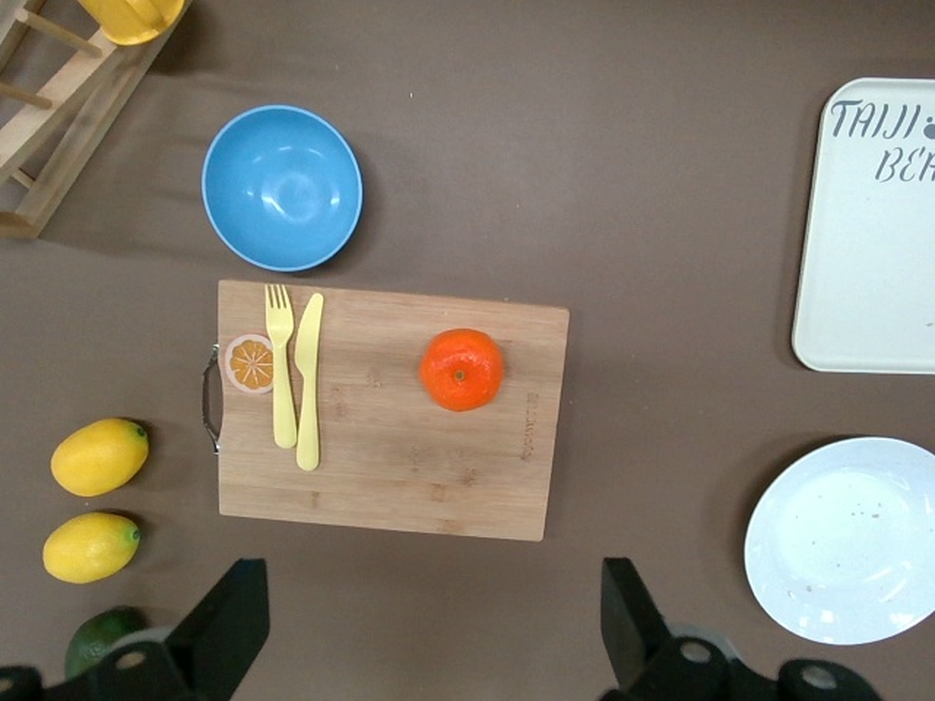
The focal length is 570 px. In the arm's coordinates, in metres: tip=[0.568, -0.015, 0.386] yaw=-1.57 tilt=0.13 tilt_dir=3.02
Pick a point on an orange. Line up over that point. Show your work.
Orange: pixel (462, 361)
Going straight down, the gripper lands at: (466, 346)
Gap right in the image ≈ -0.003 m
Gap up in the image ≈ -0.011 m
Image right, in the arm's axes = (cos(yaw), sin(yaw)) = (cos(-1.57), sin(-1.57)) = (0.001, -1.000)
Image up, in the arm's axes = (-sin(yaw), cos(yaw)) = (1.000, 0.001)
Move = gap right * image right + gap up * image up = -0.003 * (0.001, -1.000) + (-0.011) * (1.000, 0.001) = (-0.011, 0.003) m
Target = tip + move = (0.568, -0.015) + (-0.011, 0.003) = (0.557, -0.012) m
Distance to move = sqrt((-0.011)^2 + 0.003^2) = 0.011 m
Lined up to begin with (within 0.02 m)? 0.011 < 0.02, so yes
